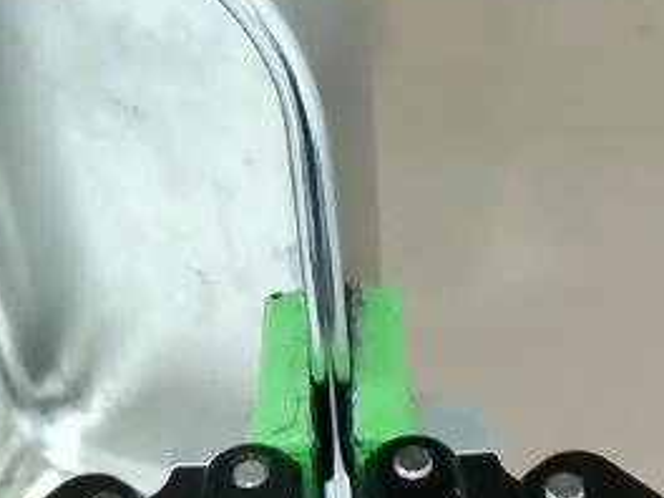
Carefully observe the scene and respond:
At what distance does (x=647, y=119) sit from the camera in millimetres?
370

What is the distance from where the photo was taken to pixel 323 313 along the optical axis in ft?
0.438

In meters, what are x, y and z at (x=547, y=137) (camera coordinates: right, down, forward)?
(0.092, -0.047, 0.383)

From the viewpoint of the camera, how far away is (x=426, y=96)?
1.277 feet

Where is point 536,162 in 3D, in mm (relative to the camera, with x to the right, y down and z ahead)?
(88, -36, 388)

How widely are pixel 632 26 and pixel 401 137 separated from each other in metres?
0.111

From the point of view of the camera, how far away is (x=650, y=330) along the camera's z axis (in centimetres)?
40.3

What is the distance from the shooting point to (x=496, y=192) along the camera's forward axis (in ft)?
1.304

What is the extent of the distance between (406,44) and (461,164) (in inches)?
2.28

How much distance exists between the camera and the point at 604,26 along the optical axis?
1.182 ft

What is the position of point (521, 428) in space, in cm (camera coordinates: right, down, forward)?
(9.2, 8.9, 43.6)

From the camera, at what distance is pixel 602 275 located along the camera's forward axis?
1.308 ft

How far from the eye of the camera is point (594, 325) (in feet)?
1.340

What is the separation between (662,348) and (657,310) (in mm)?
19

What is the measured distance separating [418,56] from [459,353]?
141mm

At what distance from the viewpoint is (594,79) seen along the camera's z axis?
0.369 m
